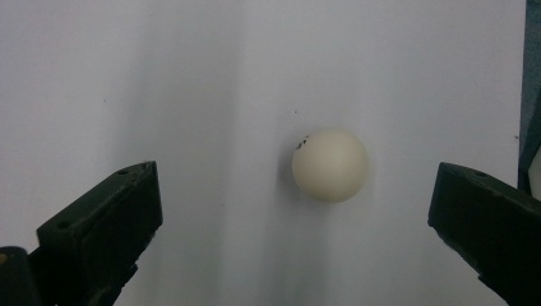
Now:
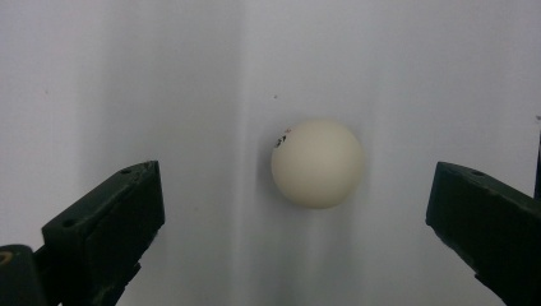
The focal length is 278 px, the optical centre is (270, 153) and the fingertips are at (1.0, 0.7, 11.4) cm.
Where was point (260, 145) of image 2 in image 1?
[281, 151]
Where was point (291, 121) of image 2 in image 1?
[309, 131]
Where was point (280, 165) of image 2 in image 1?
[299, 162]
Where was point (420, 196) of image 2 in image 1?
[419, 201]
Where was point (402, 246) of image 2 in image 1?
[403, 246]
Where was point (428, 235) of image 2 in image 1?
[430, 235]
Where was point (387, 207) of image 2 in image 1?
[389, 209]
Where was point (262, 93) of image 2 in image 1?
[284, 109]
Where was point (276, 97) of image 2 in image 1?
[296, 112]
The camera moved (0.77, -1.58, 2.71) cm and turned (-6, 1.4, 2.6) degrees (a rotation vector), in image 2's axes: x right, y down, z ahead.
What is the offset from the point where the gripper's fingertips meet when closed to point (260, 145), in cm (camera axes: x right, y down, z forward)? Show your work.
Match in image 1: (281, 151)
Lens distortion: small
Without the rotation = (281, 151) rotated by (6, -1.4, -2.6) degrees = (273, 121)
Shift in y = 121 − 145 = -24 px
Pixels from centre = 121 − 153 = -32 px
Depth = (focal length × move down − pixels from centre × move ahead) / shift = (278 × (-1.58) − (-32) × 2.71) / (-24) = (-439.24 − (-86.72)) / (-24) = -352.52 / (-24) = 14.7 cm
Right of the camera = (x − centre x) × depth / focal length = (260 − 270) × 14.7 / 278 = -0.5 cm
Down from the camera = (y − centre y) × depth / focal length = (145 − 153) × 14.7 / 278 = -0.4 cm
From the fingertips = (right, down, depth) − fingertips = (-0.5, -0.4, 14.7) − (1.0, 0.7, 11.4) = (-1.5, -1.1, 3.3) cm
Is that point where the fingertips would close? no
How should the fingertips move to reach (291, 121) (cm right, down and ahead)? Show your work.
Match in image 1: (309, 131)
Lens distortion: small
Without the rotation = (309, 131) rotated by (6, -1.4, -2.6) degrees = (301, 100)
Shift in y = 100 − 121 = -21 px
Pixels from centre = 100 − 153 = -53 px
Depth = (focal length × move down − pixels from centre × move ahead) / shift = (278 × (-1.58) − (-53) × 2.71) / (-21) = (-439.24 − (-143.63)) / (-21) = -295.61 / (-21) = 14.1 cm
Right of the camera = (x − centre x) × depth / focal length = (291 − 270) × 14.1 / 278 = 1.1 cm
Down from the camera = (y − centre y) × depth / focal length = (121 − 153) × 14.1 / 278 = -1.6 cm
From the fingertips = (right, down, depth) − fingertips = (1.1, -1.6, 14.1) − (1.0, 0.7, 11.4) = (0.1, -2.3, 2.7) cm
Is that point where the fingertips would close? no
